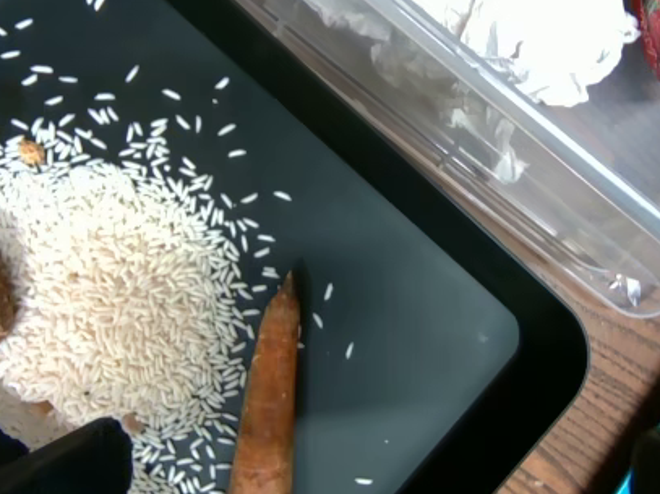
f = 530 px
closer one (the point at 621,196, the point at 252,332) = point at 621,196
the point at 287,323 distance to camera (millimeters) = 212
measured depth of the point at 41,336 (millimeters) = 214
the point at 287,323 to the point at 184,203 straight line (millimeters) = 63
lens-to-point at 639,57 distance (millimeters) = 214
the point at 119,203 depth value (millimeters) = 215
